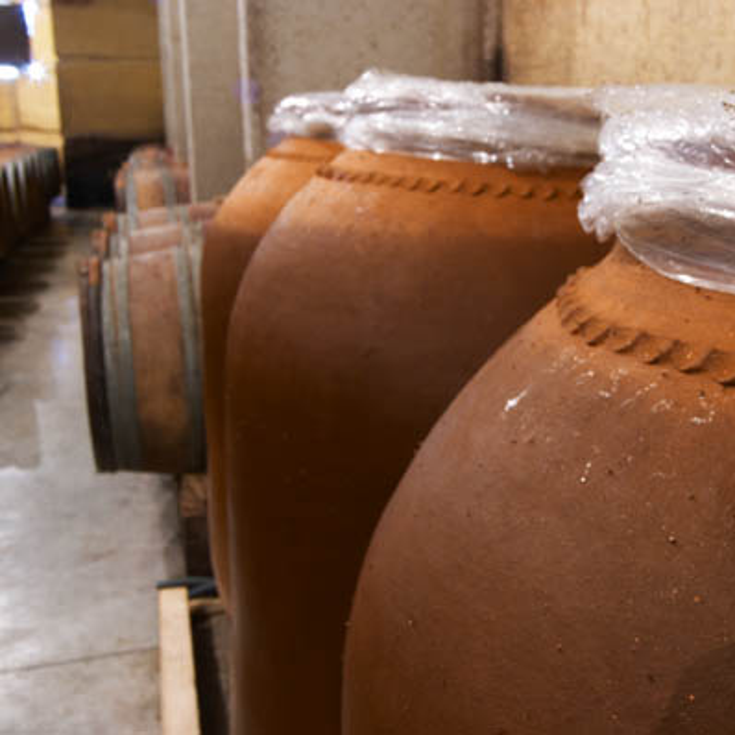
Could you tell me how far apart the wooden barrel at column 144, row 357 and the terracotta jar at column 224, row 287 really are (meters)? 0.82
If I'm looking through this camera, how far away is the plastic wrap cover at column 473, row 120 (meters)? 2.95
